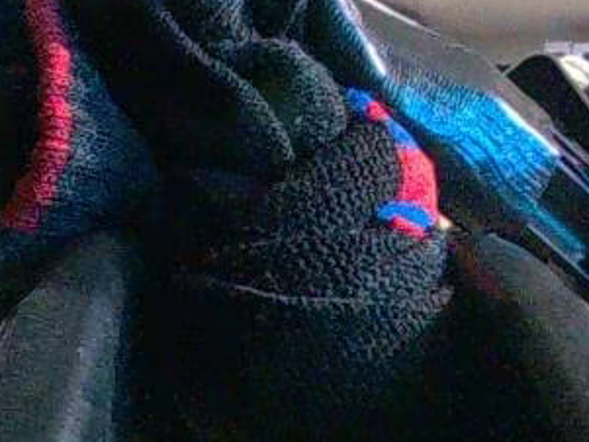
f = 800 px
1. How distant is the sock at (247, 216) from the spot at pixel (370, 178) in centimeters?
1.3 cm
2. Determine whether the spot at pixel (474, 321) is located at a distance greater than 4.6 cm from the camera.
yes
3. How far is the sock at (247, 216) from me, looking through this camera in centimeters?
8.2 cm
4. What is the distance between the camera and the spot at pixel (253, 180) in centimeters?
8.4 cm
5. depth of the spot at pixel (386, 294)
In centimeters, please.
7.9 cm
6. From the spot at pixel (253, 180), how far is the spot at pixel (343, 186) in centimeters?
0.9 cm
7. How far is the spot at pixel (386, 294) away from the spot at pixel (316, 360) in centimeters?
0.9 cm
